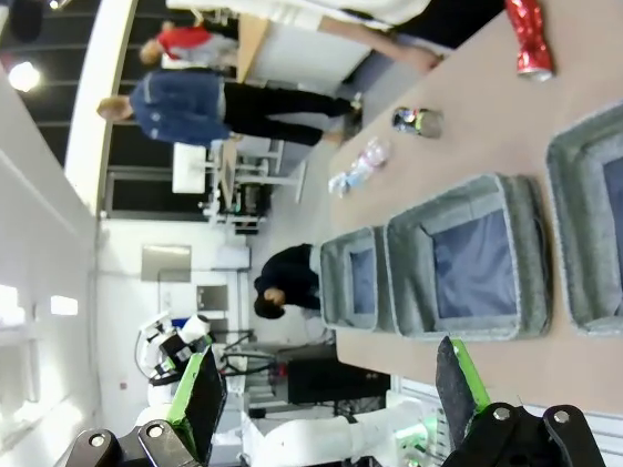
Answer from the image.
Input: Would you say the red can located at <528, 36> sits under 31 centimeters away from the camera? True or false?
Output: False
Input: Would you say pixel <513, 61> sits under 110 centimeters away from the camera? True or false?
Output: True
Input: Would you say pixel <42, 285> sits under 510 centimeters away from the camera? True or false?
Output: True
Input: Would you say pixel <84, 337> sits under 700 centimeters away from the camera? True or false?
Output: True
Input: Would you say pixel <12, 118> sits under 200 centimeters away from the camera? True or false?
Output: False
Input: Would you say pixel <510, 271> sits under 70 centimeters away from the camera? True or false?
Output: True
